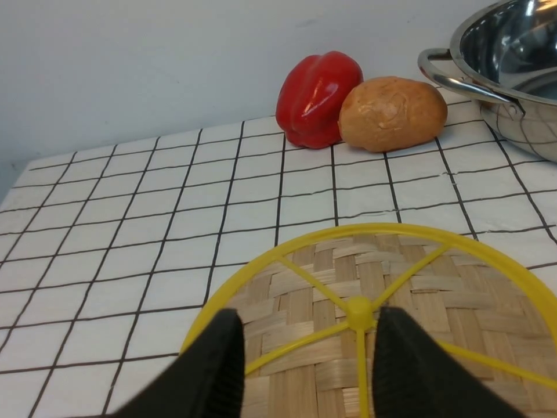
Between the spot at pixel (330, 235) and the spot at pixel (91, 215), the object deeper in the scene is the spot at pixel (91, 215).
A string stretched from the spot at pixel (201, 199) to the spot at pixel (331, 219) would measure five inches.
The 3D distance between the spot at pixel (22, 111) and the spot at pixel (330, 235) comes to fifteen inches.
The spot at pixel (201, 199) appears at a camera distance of nineteen inches.
